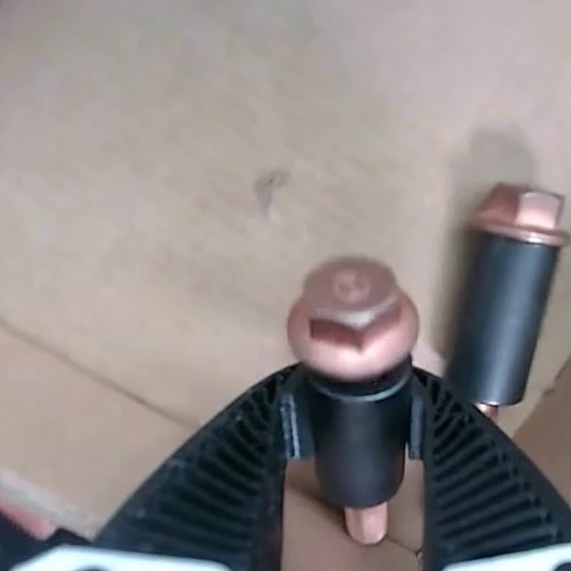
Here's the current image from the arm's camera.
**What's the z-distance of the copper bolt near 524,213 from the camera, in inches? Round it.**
Maybe 5 inches.

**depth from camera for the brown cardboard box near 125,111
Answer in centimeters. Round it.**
About 14 centimeters.

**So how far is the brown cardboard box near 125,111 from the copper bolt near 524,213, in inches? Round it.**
Best guess: 4 inches.

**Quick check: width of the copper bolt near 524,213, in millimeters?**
I'd put it at 12 millimeters.

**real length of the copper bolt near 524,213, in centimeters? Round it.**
Best guess, 2 centimeters.

